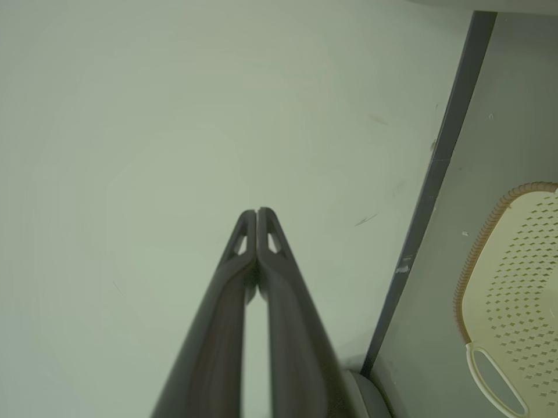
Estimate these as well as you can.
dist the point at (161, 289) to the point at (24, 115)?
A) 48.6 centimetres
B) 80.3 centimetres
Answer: A
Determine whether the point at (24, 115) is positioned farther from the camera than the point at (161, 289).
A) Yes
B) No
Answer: B
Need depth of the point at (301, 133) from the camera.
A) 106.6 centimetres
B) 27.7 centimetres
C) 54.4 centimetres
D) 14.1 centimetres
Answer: C
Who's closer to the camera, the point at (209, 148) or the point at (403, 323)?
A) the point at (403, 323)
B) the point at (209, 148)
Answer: B
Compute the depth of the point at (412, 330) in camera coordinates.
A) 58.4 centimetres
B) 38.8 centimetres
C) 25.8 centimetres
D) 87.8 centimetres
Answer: D
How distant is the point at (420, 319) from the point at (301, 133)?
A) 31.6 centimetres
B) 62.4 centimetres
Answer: B
